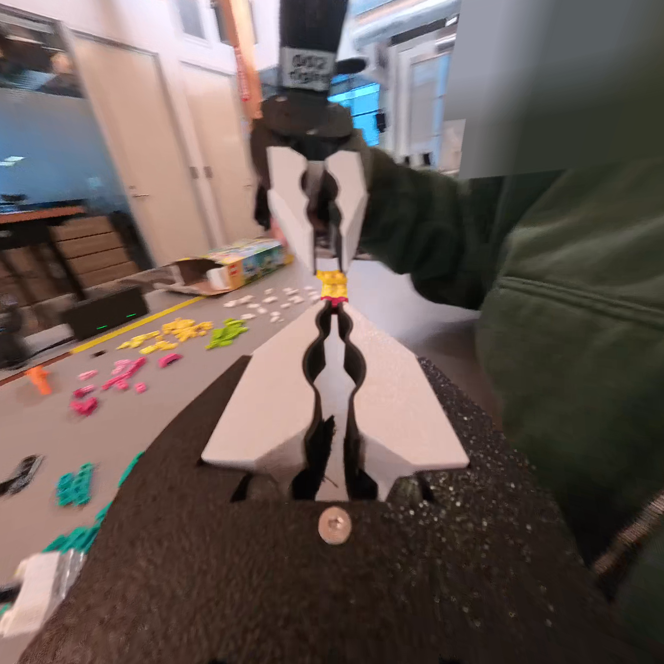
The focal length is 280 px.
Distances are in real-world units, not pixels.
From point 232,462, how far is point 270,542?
2.1 centimetres

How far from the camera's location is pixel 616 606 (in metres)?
0.12

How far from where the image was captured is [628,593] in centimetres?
11.5

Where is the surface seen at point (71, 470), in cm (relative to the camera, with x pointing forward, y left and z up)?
(24.8, 23.2, -12.4)

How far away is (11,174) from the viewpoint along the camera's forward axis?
2629 millimetres

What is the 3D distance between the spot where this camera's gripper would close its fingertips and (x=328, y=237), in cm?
12.2

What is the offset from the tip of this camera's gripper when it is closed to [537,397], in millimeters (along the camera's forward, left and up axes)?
(7, -117, -53)

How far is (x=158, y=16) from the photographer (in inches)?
130.67

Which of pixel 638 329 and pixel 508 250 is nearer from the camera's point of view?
pixel 638 329

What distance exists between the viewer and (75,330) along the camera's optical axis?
469mm

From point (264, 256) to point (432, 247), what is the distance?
1.604 ft

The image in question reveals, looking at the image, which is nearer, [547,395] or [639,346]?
[639,346]

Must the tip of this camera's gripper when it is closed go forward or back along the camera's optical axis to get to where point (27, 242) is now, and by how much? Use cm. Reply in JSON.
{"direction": "forward", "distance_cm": 111.9}

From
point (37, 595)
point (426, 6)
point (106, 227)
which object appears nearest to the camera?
point (37, 595)

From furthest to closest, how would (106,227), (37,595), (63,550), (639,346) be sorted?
(106,227) → (63,550) → (639,346) → (37,595)

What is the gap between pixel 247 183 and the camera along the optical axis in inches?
194.52

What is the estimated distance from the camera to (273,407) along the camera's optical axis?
77mm

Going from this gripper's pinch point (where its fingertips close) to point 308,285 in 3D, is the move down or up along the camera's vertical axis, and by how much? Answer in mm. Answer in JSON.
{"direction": "up", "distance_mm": 88}

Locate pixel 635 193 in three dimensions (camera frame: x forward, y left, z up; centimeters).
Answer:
(14.7, -16.0, 7.3)

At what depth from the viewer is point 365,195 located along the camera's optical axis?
0.644 feet

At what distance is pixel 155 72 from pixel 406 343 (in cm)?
500.3

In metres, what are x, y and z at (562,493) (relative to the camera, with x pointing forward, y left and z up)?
(0.147, -0.121, -0.085)

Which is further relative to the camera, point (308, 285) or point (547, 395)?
point (308, 285)

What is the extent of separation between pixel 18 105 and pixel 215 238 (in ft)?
7.33

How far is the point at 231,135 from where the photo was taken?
4503 millimetres

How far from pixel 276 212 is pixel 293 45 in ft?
0.37

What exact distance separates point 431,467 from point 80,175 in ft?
14.53
